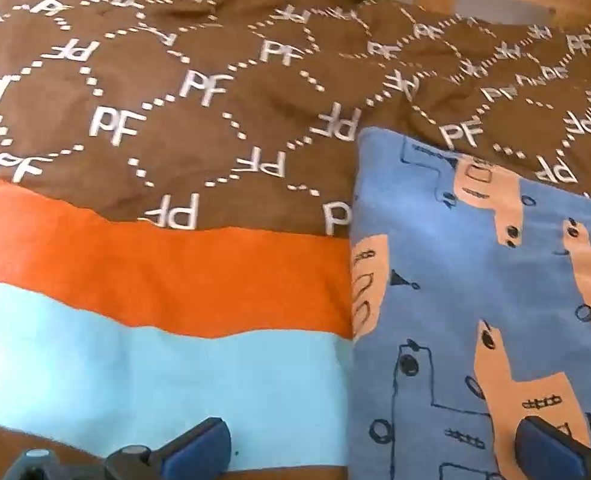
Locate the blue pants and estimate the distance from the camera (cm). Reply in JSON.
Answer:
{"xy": [519, 308], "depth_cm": 17.3}

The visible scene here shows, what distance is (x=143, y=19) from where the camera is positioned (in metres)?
0.32

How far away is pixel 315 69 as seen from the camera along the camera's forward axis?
324 millimetres

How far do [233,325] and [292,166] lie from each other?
13.6cm

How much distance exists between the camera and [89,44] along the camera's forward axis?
26.7 cm

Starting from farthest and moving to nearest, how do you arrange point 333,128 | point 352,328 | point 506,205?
point 333,128 → point 506,205 → point 352,328

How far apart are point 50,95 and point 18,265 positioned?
0.415ft

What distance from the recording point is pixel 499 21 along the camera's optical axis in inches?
19.50

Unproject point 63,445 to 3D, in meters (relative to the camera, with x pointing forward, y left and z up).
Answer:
(0.124, 0.081, -0.063)

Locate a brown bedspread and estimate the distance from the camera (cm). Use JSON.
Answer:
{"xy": [188, 98], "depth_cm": 28.4}

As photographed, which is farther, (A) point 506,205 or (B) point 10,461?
(A) point 506,205

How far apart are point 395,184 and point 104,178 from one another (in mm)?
162

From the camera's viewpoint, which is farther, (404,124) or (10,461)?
(404,124)

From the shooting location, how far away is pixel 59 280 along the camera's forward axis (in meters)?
0.18

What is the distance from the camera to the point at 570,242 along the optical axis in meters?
0.20

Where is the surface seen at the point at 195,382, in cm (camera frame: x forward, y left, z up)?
(16.2, 3.9, -5.3)

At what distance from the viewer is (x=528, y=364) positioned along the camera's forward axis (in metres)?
0.15

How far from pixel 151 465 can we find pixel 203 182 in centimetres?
19.1

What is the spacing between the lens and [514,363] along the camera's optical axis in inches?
6.02
